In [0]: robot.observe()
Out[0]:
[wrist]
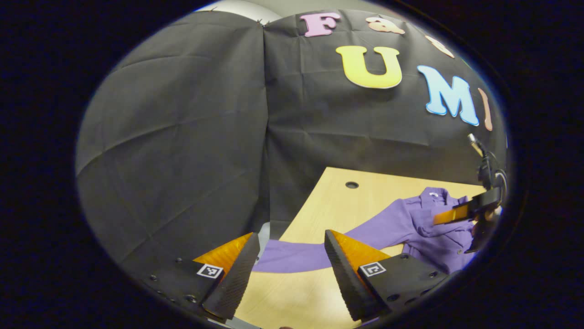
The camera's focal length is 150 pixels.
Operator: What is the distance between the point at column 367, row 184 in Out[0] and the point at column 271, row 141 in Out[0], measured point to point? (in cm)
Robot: ~78.2 cm
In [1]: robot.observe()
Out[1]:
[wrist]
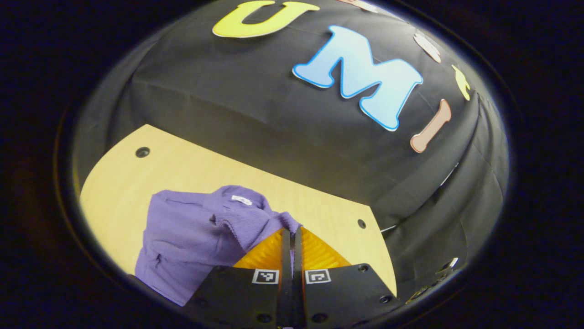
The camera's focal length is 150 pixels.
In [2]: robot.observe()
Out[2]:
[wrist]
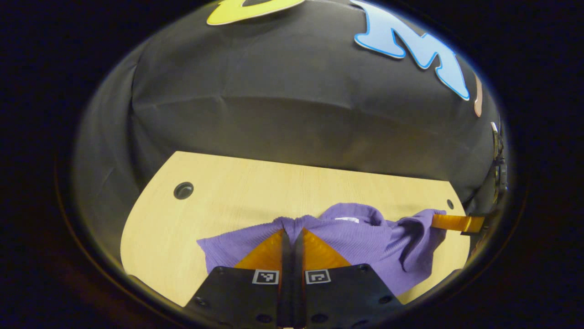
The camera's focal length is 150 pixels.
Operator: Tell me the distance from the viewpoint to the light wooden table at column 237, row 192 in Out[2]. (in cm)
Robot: ~32.3 cm
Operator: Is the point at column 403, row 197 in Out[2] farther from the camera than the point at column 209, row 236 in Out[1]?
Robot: yes
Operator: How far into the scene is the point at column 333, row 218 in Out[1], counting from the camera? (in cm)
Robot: ~53.8 cm
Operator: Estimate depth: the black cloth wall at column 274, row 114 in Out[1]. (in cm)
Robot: ~42.7 cm
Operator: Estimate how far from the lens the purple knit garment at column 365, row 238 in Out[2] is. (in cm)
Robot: ~14.1 cm
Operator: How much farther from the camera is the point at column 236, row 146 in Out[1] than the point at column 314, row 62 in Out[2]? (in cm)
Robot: 28.2 cm
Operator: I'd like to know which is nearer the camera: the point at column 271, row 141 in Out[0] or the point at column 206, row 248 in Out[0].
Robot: the point at column 206, row 248 in Out[0]
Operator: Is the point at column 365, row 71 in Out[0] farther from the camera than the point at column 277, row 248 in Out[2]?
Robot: yes
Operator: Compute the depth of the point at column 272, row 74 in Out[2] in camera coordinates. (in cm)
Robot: ~25.2 cm
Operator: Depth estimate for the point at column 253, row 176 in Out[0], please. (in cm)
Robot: ~101.6 cm
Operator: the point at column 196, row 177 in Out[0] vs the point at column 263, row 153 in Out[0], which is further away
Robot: the point at column 263, row 153 in Out[0]
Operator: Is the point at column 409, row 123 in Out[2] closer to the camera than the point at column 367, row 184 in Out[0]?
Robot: yes
